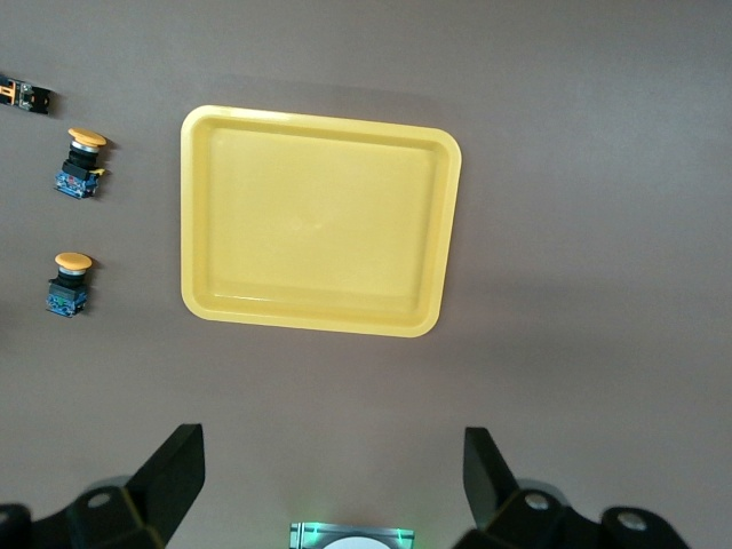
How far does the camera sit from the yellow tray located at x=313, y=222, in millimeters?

574

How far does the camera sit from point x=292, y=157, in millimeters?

553

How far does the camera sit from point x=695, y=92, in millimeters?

540

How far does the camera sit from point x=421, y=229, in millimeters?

580

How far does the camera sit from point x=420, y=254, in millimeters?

589

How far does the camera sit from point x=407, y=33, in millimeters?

520

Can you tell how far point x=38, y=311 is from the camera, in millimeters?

600

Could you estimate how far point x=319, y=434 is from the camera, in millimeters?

653

